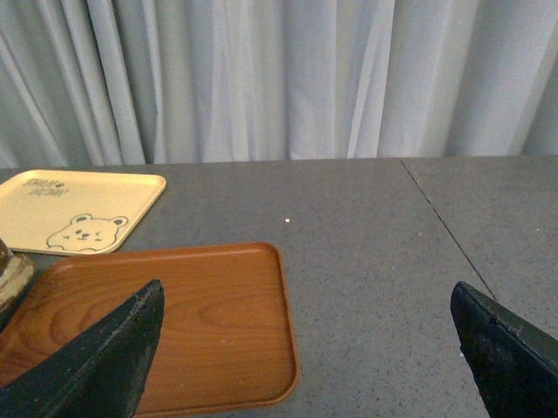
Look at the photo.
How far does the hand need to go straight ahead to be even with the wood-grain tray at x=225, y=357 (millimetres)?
Around 148 millimetres to go.
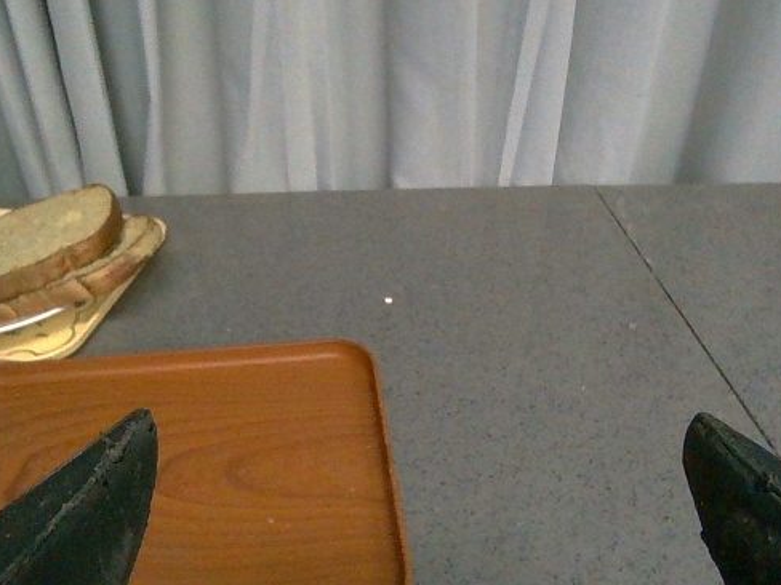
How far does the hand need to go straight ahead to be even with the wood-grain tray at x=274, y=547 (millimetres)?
Around 152 millimetres to go.
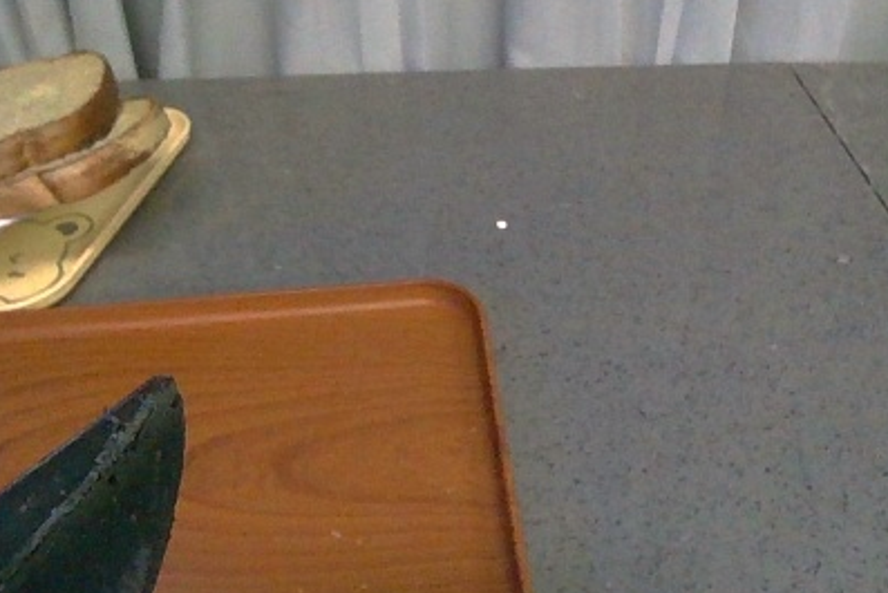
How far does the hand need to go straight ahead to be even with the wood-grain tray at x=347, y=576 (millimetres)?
Around 147 millimetres to go.
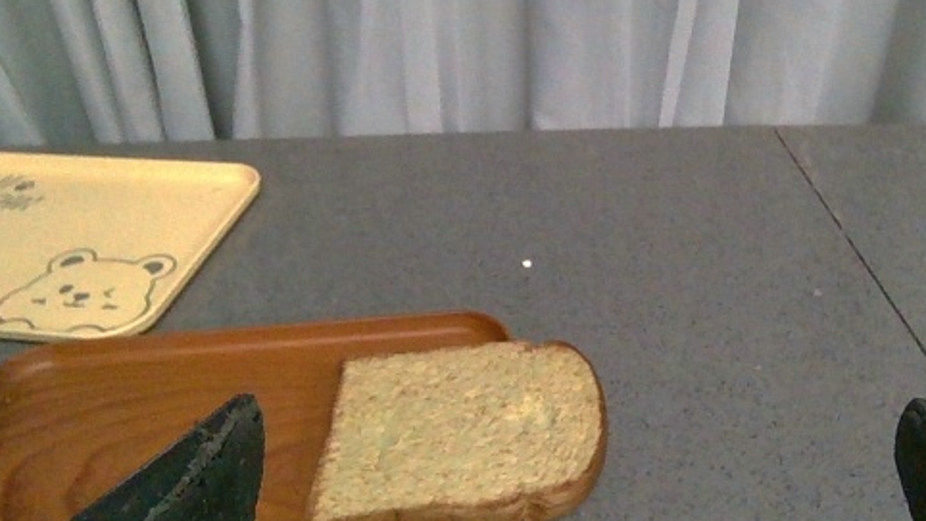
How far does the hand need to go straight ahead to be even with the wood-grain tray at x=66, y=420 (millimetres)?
Around 238 millimetres to go.
